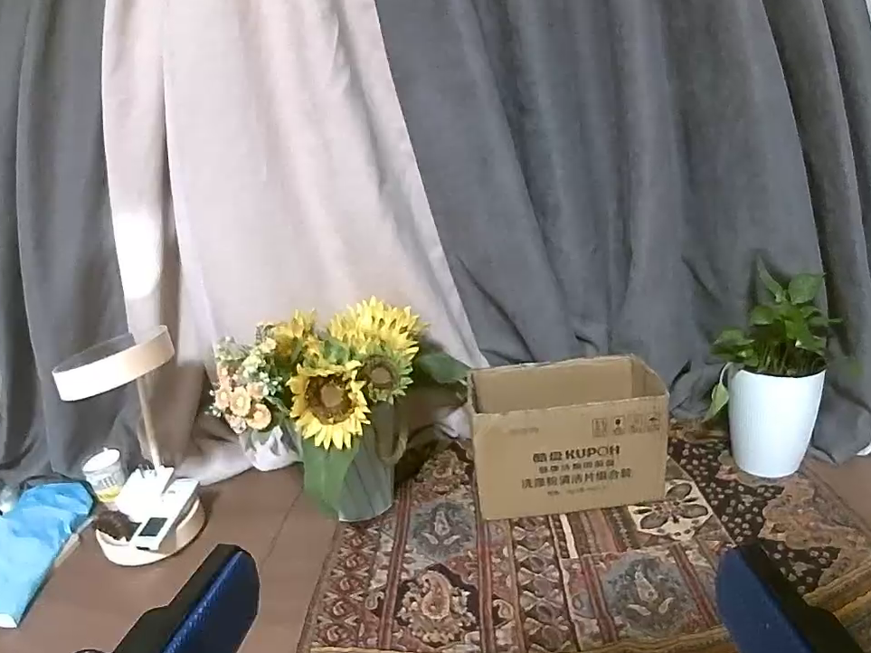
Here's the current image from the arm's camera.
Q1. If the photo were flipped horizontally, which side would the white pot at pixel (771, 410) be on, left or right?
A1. Left

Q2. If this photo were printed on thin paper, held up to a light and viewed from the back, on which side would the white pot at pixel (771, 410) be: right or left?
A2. Left

